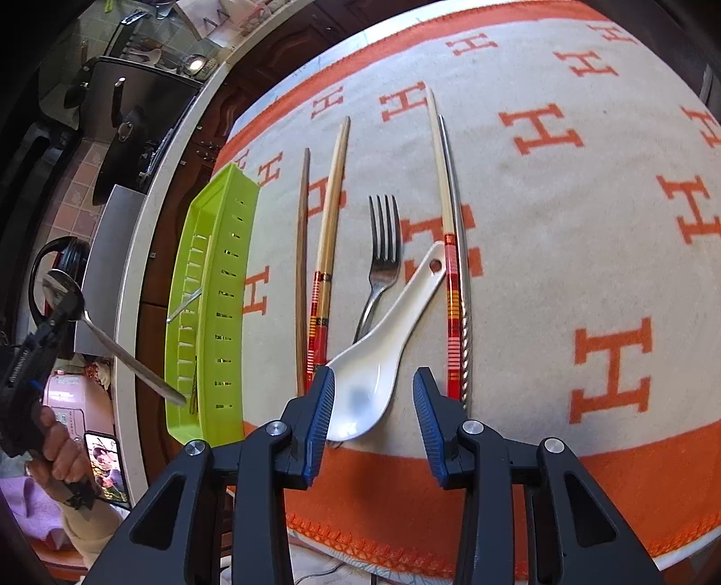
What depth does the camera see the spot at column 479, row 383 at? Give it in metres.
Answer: 0.128 m.
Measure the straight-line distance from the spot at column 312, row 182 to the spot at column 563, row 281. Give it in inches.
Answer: Estimated: 8.4 in.
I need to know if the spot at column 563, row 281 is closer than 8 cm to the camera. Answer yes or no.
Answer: No
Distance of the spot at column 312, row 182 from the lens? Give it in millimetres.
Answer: It's roughly 228 mm from the lens.
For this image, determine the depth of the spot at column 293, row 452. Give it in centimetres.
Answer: Roughly 7.1 cm.
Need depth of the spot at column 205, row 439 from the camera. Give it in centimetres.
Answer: Close to 18.1 cm.
